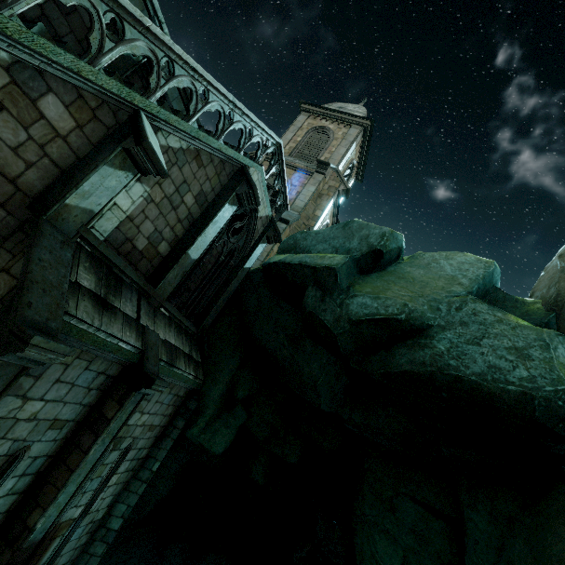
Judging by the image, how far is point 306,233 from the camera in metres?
9.97

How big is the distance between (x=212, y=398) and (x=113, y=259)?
623cm

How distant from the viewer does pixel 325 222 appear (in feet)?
63.1

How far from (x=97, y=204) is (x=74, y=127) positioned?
1185mm

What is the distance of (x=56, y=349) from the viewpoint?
3801 millimetres

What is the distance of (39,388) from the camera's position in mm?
4874

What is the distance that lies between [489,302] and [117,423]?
8.89 meters

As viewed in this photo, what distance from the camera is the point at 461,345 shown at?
236 inches

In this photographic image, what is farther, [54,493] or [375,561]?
[375,561]

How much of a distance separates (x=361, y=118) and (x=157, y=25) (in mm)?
17332

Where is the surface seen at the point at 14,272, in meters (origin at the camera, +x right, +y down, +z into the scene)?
(-3.63, -0.14, 4.02)

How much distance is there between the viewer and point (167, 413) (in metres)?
9.30

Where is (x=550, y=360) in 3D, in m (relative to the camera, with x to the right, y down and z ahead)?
(4.58, 1.33, 5.12)

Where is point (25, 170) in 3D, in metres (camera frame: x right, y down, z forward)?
(-3.74, -1.63, 4.30)

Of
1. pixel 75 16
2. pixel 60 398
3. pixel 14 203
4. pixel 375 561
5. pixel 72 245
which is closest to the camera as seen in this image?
pixel 14 203

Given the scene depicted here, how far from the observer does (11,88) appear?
149 inches

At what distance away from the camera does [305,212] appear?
17.4 m

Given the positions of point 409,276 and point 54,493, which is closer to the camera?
point 54,493

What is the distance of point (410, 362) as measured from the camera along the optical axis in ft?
21.5

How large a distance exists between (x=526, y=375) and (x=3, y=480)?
901 cm

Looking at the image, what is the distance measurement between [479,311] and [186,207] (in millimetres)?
7206

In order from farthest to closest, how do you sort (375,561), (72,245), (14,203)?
(375,561), (72,245), (14,203)

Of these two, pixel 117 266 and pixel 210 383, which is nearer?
pixel 117 266
